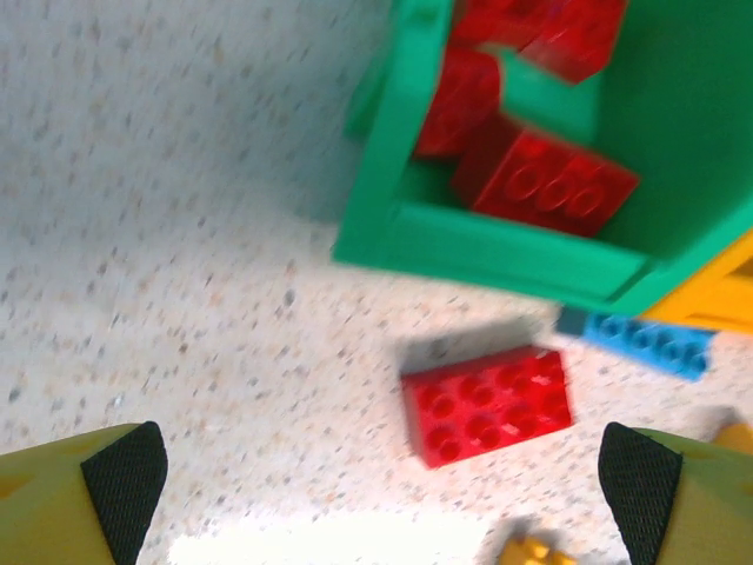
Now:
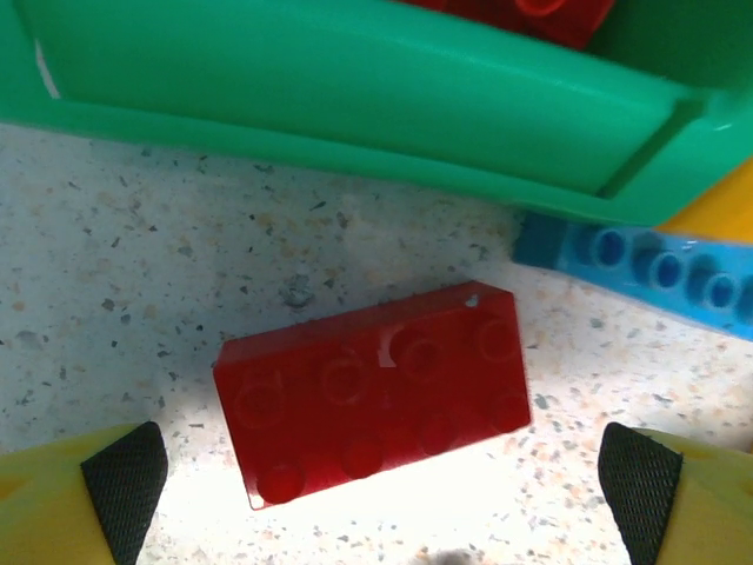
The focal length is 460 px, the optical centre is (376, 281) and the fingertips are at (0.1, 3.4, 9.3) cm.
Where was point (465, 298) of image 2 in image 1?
[535, 353]
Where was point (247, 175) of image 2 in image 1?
[416, 284]
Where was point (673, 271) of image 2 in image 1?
[647, 339]
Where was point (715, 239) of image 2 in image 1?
[668, 322]
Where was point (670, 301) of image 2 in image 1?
[645, 358]
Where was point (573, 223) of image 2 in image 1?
[592, 313]
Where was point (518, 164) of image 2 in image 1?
[570, 288]
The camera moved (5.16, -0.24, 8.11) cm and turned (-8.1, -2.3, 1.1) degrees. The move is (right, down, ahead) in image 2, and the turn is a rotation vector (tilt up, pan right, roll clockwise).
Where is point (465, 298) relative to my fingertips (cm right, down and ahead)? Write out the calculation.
Same point in image 1: (535, 353)
Lens distortion: small
Corrected for the turn = (535, 353) rotated by (8.1, 2.3, -1.1) degrees = (555, 285)
Shift in x = 555 - 465 = 90 px
Pixels from centre = 555 - 376 = 179 px
Depth = (focal length * move right - pixels from centre * move ahead) / shift = (460 * 5.16 - 179 * 8.11) / 90 = (2373.6 - 1451.69) / 90 = 921.91 / 90 = 10.2 cm
Right of the camera = (x - centre x) * depth / focal length = (465 - 376) * 10.2 / 460 = 2.0 cm
Down from the camera = (y - centre y) * depth / focal length = (298 - 281) * 10.2 / 460 = 0.4 cm
Offset = (right, down, depth) - fingertips = (2.0, 0.4, 10.2) - (0.1, 3.4, 9.3) = (1.9, -3.0, 0.9) cm
If I closed now, would that point be between the fingertips? no
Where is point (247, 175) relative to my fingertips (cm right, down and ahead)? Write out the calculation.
Same point in image 1: (416, 284)
Lens distortion: small
Corrected for the turn = (416, 284) rotated by (8.1, 2.3, -1.1) degrees = (435, 217)
Shift in x = 435 - 247 = 188 px
Pixels from centre = 435 - 376 = 59 px
Depth = (focal length * move right - pixels from centre * move ahead) / shift = (460 * 5.16 - 59 * 8.11) / 188 = (2373.6 - 478.49) / 188 = 1895.11 / 188 = 10.1 cm
Right of the camera = (x - centre x) * depth / focal length = (247 - 376) * 10.1 / 460 = -2.8 cm
Down from the camera = (y - centre y) * depth / focal length = (175 - 281) * 10.1 / 460 = -2.3 cm
Offset = (right, down, depth) - fingertips = (-2.8, -2.3, 10.1) - (0.1, 3.4, 9.3) = (-2.9, -5.7, 0.8) cm
If I closed now, would that point be between the fingertips? no
